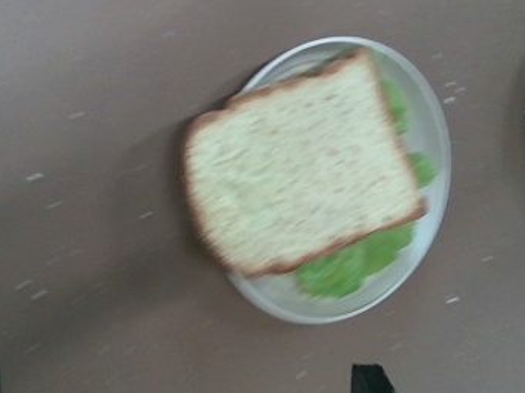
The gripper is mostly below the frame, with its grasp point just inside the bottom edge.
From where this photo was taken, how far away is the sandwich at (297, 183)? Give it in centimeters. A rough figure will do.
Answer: 36 centimetres.
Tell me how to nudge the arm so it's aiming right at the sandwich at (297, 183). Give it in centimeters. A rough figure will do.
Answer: 6 centimetres right and 3 centimetres up.
